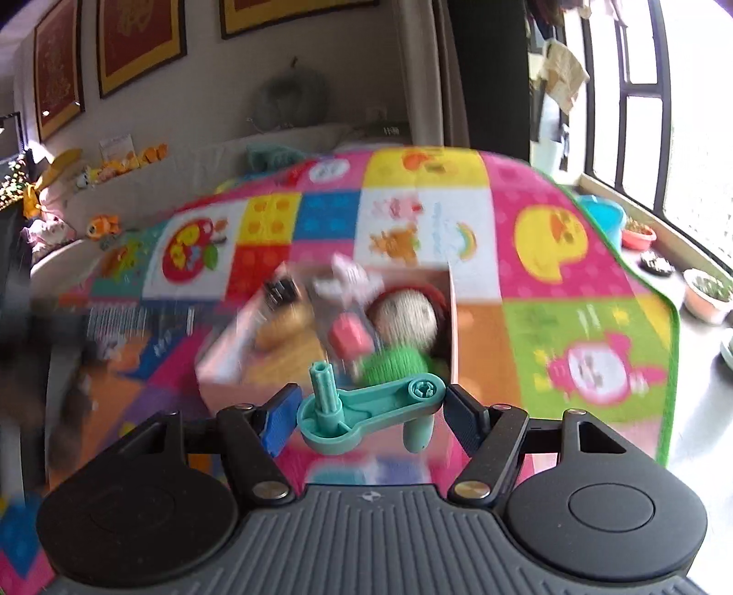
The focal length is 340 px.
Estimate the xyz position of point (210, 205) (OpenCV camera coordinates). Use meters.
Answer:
(-0.300, -0.194, 0.568)

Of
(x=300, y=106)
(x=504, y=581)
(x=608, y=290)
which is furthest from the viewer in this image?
(x=300, y=106)

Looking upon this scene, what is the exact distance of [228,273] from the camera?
1.628ft

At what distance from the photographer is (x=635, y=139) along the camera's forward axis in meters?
1.911

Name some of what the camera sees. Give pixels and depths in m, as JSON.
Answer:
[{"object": "teal plastic crank handle", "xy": [367, 408], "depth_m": 0.123}, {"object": "doll", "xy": [402, 320], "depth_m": 0.272}, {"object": "box", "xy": [219, 365], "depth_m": 0.265}, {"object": "blue tub", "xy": [605, 218], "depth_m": 0.918}]

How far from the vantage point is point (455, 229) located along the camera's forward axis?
0.457 metres

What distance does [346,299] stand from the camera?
307 millimetres

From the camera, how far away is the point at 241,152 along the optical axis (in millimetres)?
1104

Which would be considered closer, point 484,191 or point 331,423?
point 331,423

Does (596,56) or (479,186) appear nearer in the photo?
(479,186)

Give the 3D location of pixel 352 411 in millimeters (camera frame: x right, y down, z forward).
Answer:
(-7, 38, 123)

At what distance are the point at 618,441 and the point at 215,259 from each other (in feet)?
1.822

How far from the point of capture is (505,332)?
35.6 cm

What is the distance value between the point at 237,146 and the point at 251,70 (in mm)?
387

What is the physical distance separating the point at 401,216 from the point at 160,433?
44.8cm

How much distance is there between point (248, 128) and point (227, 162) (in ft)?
0.757

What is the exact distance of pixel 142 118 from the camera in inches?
49.26

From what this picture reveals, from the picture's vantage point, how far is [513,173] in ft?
1.591
